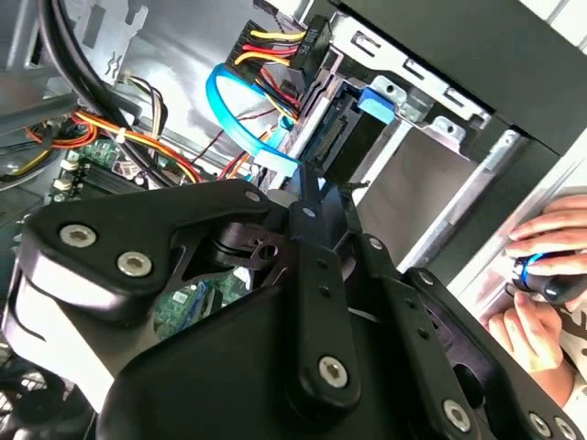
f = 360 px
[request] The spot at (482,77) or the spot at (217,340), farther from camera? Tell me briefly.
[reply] Looks like the spot at (482,77).
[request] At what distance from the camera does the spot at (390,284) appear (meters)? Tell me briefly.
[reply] Close to 0.099 m.
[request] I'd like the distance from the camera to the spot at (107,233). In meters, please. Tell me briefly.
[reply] Estimated at 0.073 m.
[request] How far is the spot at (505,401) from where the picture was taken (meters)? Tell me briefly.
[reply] Close to 0.083 m.
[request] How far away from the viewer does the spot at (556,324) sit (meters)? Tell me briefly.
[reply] Somewhere near 0.390 m.
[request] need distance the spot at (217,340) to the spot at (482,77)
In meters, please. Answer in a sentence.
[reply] It comes to 0.145 m.
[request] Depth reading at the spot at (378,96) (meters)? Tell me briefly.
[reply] 0.165 m from the camera.
